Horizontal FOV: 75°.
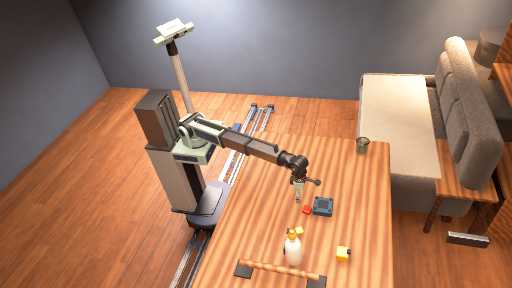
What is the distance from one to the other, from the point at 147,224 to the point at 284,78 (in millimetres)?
2156

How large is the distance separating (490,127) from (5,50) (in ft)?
13.529

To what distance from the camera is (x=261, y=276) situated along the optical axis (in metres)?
1.552

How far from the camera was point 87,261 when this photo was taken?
2.618m

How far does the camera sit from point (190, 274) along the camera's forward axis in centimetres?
240.9

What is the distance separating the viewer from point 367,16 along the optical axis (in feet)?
10.276

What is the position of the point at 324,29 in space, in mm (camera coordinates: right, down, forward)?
(685, -1146, 3323)

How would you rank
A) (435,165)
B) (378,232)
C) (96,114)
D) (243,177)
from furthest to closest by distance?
(96,114) > (435,165) > (243,177) > (378,232)

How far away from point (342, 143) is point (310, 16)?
168.0cm

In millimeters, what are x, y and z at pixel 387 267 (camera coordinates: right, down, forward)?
(600, 564, 1516)

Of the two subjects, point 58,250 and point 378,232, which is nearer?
point 378,232

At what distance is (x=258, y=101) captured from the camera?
398.6 cm

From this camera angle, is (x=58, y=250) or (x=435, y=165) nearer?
(x=435, y=165)

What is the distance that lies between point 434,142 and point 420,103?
49.5cm

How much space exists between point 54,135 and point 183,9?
2.090 metres

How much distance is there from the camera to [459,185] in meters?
2.163

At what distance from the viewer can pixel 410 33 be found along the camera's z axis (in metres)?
3.133

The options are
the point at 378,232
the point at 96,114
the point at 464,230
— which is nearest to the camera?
the point at 378,232

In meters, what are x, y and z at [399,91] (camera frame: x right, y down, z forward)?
(1.288, -0.471, 2.981)

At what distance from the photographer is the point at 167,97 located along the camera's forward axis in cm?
204.3

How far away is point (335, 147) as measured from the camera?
2.134 metres

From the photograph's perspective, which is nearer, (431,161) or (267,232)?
(267,232)

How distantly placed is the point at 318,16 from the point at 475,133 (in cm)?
186.7
